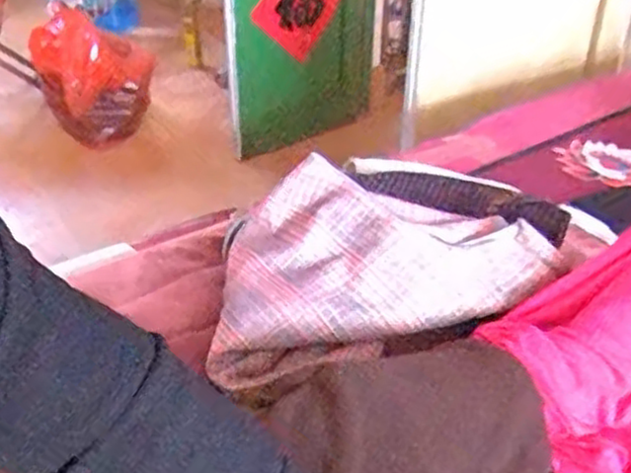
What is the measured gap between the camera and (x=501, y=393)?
0.614 m

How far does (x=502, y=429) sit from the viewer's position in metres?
0.597

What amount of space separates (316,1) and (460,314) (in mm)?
1848

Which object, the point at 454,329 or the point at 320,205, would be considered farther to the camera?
the point at 320,205

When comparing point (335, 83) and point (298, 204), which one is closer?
point (298, 204)

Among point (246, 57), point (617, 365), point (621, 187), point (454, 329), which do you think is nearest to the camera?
point (617, 365)

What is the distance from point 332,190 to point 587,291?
261 millimetres

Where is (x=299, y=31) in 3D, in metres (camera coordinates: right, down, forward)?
(-0.054, -0.669, 2.411)

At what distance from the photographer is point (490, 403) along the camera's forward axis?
1.990 feet

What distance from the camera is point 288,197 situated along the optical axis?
798 millimetres

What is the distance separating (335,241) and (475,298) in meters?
0.147

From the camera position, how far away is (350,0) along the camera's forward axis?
2.415 metres

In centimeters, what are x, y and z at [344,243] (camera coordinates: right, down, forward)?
(2.8, 0.7, 74.9)

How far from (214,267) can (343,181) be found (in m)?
0.201

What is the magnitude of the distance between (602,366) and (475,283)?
5.41 inches

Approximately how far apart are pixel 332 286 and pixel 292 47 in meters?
1.821

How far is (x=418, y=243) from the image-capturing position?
2.411 ft

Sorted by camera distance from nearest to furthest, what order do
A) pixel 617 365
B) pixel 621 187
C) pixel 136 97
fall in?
1. pixel 617 365
2. pixel 621 187
3. pixel 136 97

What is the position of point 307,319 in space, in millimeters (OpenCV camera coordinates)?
(-8, 78, 692)

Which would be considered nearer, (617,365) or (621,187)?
(617,365)

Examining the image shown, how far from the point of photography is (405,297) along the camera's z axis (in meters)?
0.705

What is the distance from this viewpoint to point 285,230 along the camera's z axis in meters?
0.795

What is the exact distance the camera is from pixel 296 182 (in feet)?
2.591
